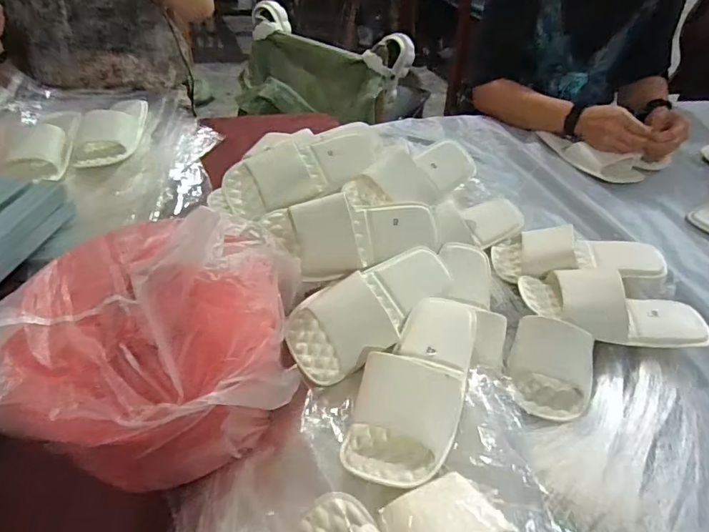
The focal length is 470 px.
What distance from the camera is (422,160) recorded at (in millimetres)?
719

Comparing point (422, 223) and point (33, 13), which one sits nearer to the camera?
point (422, 223)

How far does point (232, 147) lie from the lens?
0.879 m

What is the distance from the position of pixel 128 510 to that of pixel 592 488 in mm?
468

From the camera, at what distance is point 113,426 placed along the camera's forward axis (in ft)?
1.254

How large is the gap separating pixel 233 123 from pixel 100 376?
659 millimetres

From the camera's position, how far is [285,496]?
0.449 metres

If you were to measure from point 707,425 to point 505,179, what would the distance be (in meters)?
0.471

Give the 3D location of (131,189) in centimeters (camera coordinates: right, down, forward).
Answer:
(-32.6, -11.2, 68.4)

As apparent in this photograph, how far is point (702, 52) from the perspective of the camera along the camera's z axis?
1315mm

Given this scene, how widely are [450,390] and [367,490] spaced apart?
0.121 m

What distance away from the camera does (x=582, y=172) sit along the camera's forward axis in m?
0.855

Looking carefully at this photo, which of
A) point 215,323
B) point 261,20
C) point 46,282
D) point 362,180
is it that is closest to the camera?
point 215,323

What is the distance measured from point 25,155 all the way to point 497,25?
998 millimetres

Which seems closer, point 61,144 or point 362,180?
point 362,180

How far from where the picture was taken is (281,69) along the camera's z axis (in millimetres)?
1258

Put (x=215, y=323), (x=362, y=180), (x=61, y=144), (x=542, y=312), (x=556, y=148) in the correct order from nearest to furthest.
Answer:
(x=215, y=323)
(x=542, y=312)
(x=362, y=180)
(x=61, y=144)
(x=556, y=148)

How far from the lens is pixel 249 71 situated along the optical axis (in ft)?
4.195

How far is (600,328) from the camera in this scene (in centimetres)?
58.7

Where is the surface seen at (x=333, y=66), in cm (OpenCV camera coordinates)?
(-6.0, -56.5, 132.7)

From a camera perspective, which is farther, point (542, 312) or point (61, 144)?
point (61, 144)

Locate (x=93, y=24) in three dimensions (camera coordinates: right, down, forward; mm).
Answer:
(-547, -505, 982)

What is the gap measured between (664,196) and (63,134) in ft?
3.388
